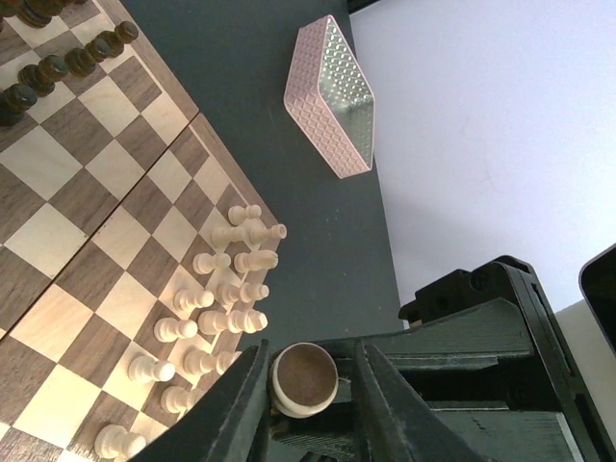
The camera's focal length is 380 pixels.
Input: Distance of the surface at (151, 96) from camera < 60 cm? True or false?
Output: True.
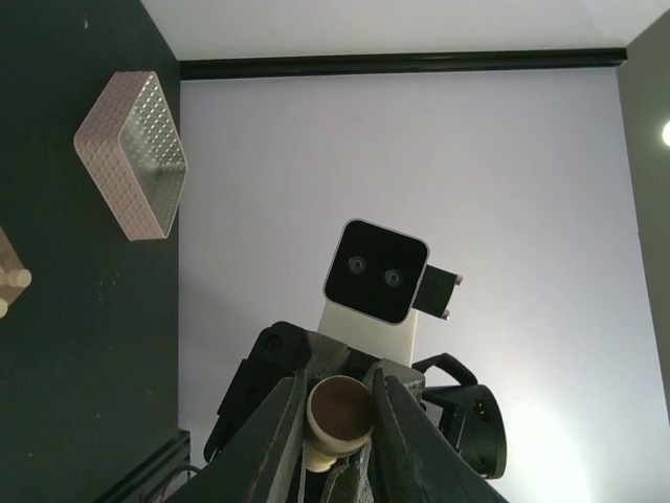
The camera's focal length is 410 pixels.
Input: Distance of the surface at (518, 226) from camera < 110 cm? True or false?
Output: True.
